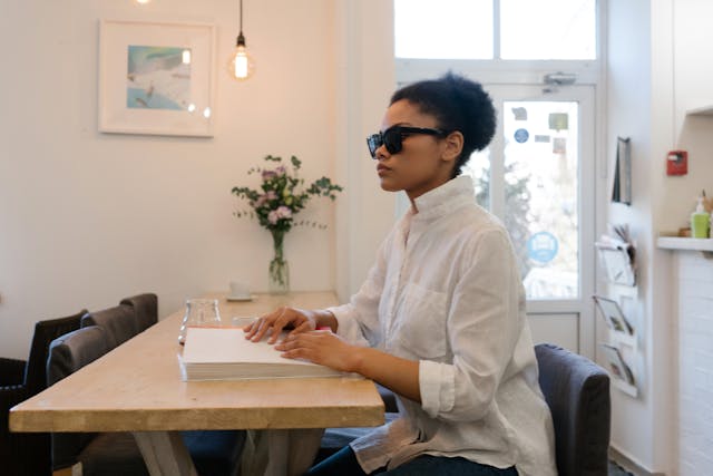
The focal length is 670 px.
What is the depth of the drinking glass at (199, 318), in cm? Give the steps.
Opposite edges: (217, 299), (179, 344)
Physical size ≈ 14.0 cm
Size in the image = √((217 − 179)² + (344 − 299)²) = 59 px
Depth = focal length × physical size ÷ size in the image = 670 × 14.0 ÷ 59 = 159.0 cm
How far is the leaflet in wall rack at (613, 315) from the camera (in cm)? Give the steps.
Opposite edges: (593, 296), (633, 334)
Physical size ≈ 26.2 cm
Size in the image = √((633 − 593)² + (334 − 296)²) = 55 px
Depth = focal length × physical size ÷ size in the image = 670 × 26.2 ÷ 55 = 319.2 cm
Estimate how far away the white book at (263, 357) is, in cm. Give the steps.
Opposite edges: (182, 377), (344, 374)
Physical size ≈ 28.4 cm
Size in the image = √((344 − 182)² + (377 − 374)²) = 162 px
Depth = focal length × physical size ÷ size in the image = 670 × 28.4 ÷ 162 = 117.5 cm
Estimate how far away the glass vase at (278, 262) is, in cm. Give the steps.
Opposite edges: (278, 230), (278, 294)
Physical size ≈ 29.8 cm
Size in the image = 294 − 230 = 64 px
Depth = focal length × physical size ÷ size in the image = 670 × 29.8 ÷ 64 = 312.0 cm
